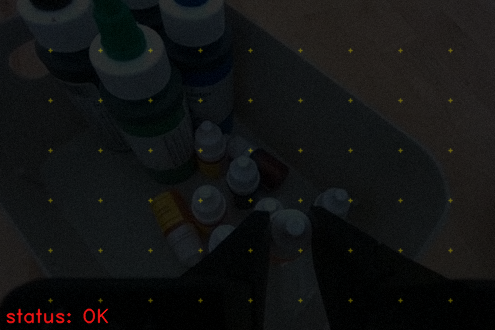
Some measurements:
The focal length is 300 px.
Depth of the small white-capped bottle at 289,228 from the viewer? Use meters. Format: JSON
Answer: {"result_m": 0.098}
